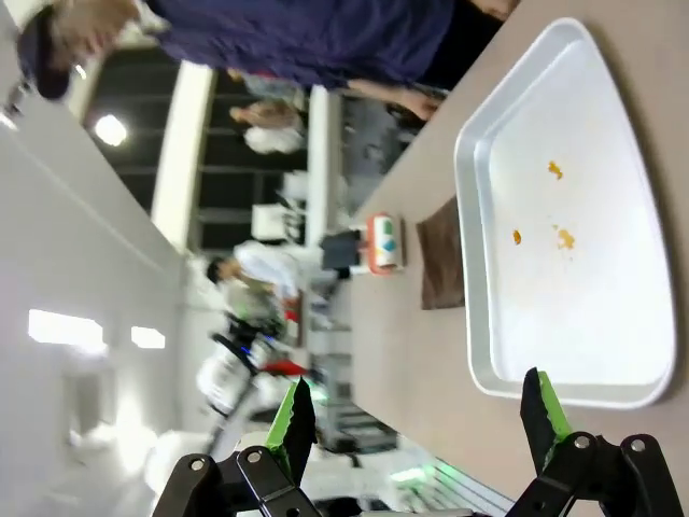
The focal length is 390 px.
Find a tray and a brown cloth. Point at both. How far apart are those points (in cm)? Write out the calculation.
Tray: pixel (551, 171), depth ≈ 36.1 cm
Brown cloth: pixel (438, 232), depth ≈ 61.7 cm
Gap in the image plane ≈ 7.4 cm
Depth gap = 61.7 − 36.1 = 25.6 cm
Distance = √(gap in the image plane² + depth gap²) = √(7.4² + 25.6²) = 26.6 cm
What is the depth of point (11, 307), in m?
1.682
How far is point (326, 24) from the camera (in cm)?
59.3
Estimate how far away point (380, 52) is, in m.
0.666
